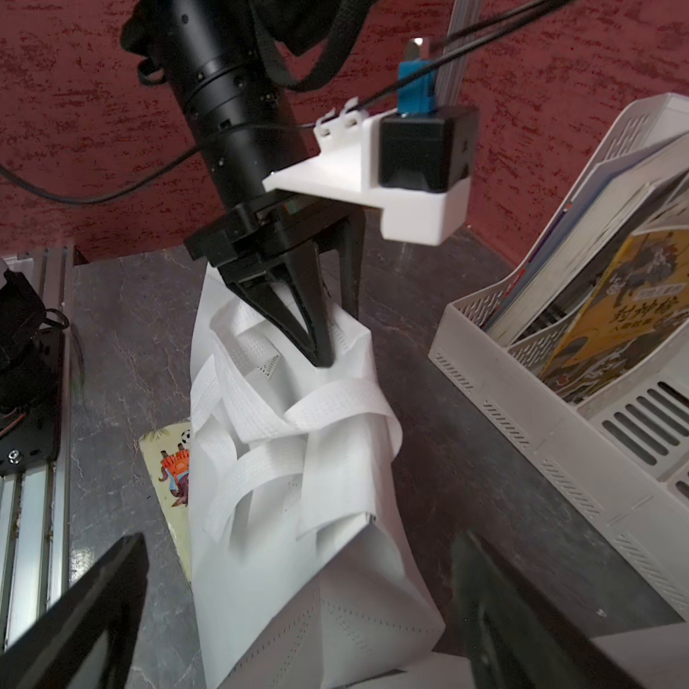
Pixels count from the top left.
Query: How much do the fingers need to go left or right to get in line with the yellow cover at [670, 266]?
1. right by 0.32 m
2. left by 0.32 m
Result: 1
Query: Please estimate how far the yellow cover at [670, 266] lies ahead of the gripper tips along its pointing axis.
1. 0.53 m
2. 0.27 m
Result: 2
